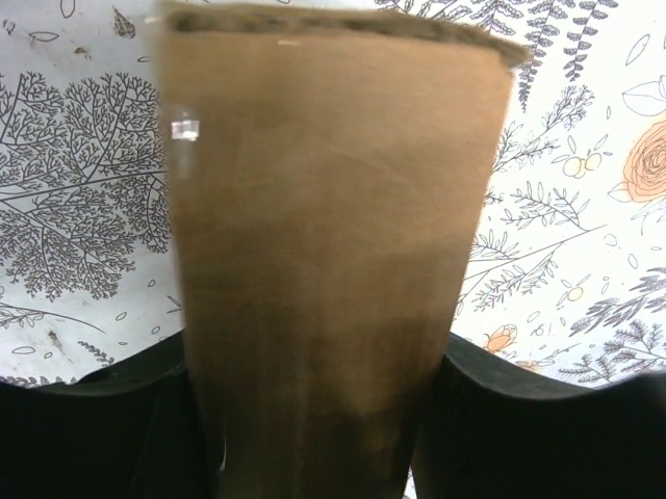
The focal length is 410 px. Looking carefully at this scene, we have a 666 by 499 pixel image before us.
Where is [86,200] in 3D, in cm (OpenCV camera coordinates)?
(-8.7, -2.0, 14.9)

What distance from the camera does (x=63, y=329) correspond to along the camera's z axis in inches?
6.75

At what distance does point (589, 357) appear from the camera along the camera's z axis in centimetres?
25.1

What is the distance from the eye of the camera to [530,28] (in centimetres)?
15.1

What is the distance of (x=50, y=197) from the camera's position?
14.6cm

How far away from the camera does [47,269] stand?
0.518 feet

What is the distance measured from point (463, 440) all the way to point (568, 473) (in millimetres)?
26

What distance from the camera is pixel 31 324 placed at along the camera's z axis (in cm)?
16.7

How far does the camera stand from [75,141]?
139mm

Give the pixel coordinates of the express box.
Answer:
(333, 260)

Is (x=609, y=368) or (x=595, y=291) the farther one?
(x=609, y=368)

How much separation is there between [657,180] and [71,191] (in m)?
0.258

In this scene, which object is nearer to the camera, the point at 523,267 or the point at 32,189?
the point at 32,189

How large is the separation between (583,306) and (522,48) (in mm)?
149

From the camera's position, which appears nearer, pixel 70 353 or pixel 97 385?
pixel 97 385

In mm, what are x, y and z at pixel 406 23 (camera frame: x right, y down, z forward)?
(28, -80, 141)

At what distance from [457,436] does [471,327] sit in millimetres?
154

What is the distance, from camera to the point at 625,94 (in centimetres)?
17.1
